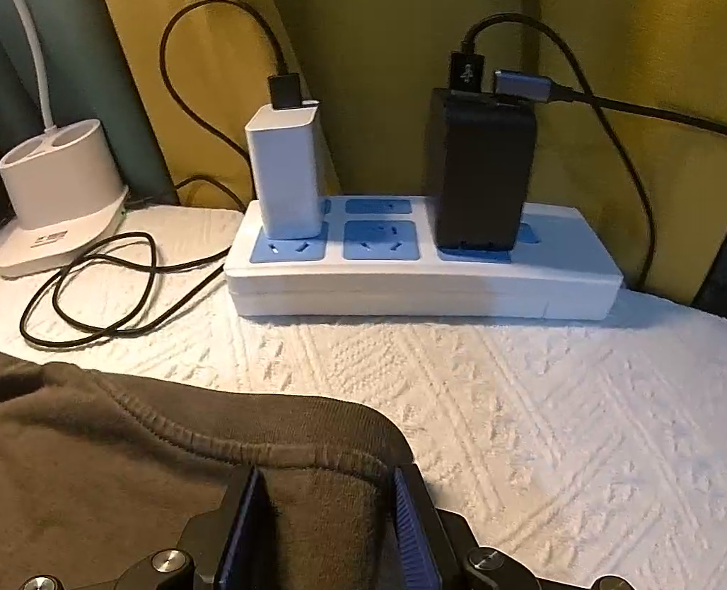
In this picture, how far from the camera is the white textured bedspread seen at (578,450), in cm? Tell me briefly. The white textured bedspread seen at (578,450) sits about 14.5 cm away.
Estimate how far from the lens the dark olive-brown garment seen at (61,499) is. Answer in cm. Tell me briefly. Somewhere near 10.7 cm.
how far away is the surface at (621,222) from the camera in this shot
Answer in cm. Tell me briefly. The surface at (621,222) sits about 20.3 cm away.
Find which of the surface at (116,399) and the surface at (394,15) lies farther from the camera. Tell me briefly. Looks like the surface at (394,15).
If you measured from the camera, would the surface at (444,417) or the surface at (271,202) be closer? Tell me briefly. The surface at (444,417) is the nearer one.
Depth reading at the surface at (612,311), in cm? Tell me briefly. Close to 20.5 cm.
